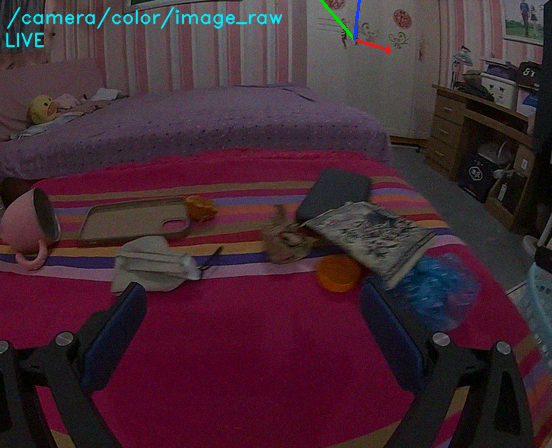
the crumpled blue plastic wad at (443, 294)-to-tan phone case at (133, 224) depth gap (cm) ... 11.6
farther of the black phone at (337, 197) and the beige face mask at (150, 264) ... black phone
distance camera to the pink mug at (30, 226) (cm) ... 20.1
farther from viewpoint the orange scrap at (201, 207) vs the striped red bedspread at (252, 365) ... orange scrap
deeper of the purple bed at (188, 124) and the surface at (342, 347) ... purple bed at (188, 124)
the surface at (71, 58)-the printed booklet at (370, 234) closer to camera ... printed booklet at (370, 234)
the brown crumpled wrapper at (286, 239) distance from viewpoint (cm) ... 24.6
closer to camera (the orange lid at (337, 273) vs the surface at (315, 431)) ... surface at (315, 431)
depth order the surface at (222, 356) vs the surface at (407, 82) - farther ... surface at (407, 82)
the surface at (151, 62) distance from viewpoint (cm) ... 221.0
